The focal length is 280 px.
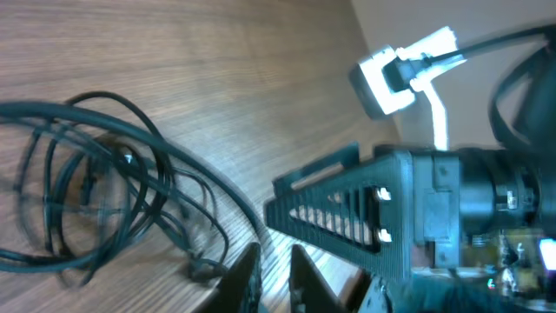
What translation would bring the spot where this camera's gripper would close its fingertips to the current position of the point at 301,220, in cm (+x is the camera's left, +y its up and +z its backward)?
(-1.4, -0.1, -6.0)

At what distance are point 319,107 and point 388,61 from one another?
0.33m

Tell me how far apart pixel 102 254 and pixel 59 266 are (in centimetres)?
2.7

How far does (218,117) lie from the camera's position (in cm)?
32.7

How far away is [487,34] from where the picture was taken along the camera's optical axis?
59.1 cm

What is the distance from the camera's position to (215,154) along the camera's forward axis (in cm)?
31.2

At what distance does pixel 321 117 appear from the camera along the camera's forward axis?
0.49m

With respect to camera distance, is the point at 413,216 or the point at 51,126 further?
the point at 51,126

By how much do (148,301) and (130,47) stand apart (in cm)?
22.9

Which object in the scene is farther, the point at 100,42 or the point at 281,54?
the point at 281,54

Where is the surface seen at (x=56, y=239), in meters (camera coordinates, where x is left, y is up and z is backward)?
(0.156, -0.058, -0.196)

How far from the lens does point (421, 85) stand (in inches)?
6.58

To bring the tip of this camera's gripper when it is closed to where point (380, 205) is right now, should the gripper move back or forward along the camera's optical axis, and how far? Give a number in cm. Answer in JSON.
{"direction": "forward", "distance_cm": 4.5}

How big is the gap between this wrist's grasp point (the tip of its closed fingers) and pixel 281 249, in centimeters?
27.3

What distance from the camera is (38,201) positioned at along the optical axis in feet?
0.64

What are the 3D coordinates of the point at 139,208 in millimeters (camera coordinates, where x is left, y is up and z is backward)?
(114, -42, -229)

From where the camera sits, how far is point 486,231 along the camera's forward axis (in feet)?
0.53

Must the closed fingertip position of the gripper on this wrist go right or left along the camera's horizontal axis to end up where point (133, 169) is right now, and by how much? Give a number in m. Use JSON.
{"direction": "left", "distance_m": 0.117}

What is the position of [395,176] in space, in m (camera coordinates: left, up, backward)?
(-0.056, -0.009, -0.135)

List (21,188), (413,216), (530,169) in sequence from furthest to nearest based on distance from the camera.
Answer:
(21,188)
(530,169)
(413,216)

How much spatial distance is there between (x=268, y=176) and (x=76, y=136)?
0.695ft

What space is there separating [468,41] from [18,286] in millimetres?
804

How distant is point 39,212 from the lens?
19.3 centimetres

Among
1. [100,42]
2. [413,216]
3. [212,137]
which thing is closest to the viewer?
[413,216]

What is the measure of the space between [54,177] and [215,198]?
0.460ft

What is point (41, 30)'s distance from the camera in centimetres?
21.7

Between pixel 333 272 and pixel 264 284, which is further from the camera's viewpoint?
pixel 333 272
